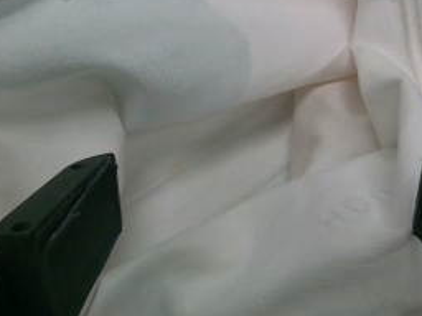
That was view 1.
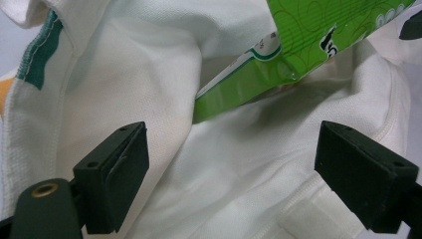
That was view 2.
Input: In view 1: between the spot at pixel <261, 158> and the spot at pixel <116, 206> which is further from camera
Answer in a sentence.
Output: Of the spot at pixel <261, 158> and the spot at pixel <116, 206>, the one farther from the camera is the spot at pixel <261, 158>.
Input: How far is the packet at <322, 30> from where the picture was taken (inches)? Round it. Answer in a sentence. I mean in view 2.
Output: The depth at the packet at <322, 30> is 4 in.
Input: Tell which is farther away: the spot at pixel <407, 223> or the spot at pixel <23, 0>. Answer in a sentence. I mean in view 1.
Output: As for the spot at pixel <407, 223> and the spot at pixel <23, 0>, the farther away is the spot at pixel <23, 0>.
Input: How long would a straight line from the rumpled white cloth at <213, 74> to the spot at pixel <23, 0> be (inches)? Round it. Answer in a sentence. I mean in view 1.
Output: As the crow flies, the rumpled white cloth at <213, 74> to the spot at pixel <23, 0> is 3 in.
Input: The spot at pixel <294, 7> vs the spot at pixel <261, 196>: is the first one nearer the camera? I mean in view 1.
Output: nope
